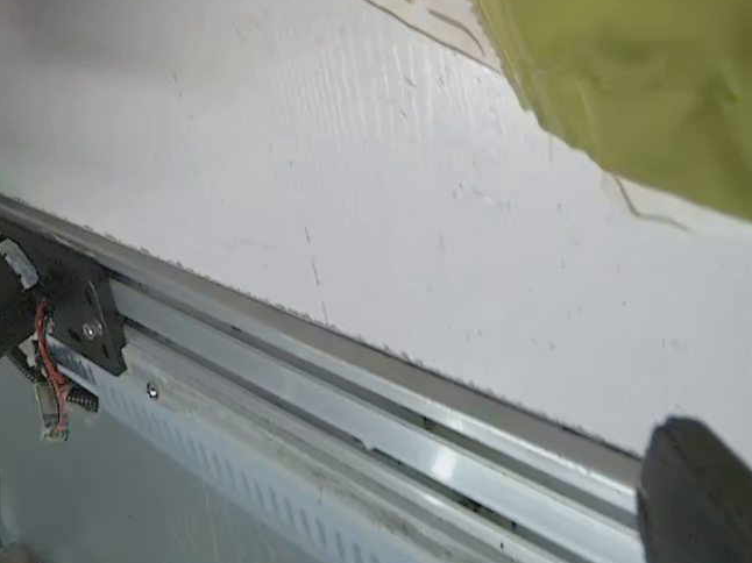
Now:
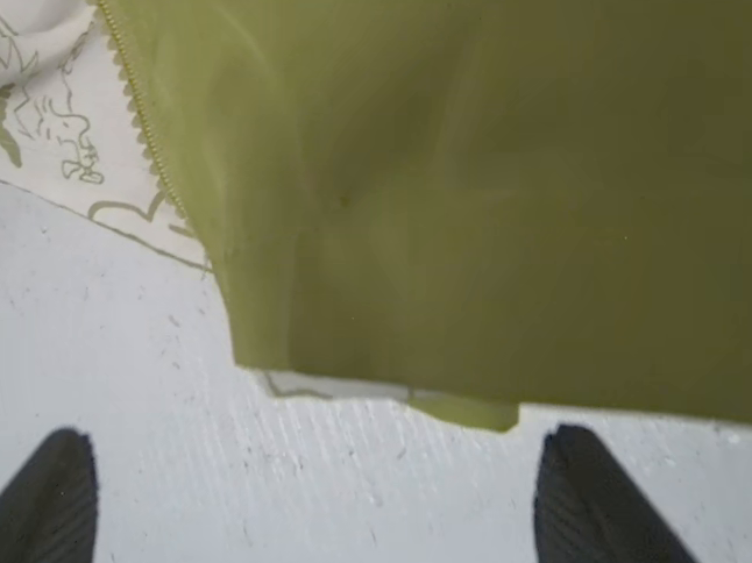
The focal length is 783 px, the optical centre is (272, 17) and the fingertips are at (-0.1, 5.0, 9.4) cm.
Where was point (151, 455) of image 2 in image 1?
[357, 170]
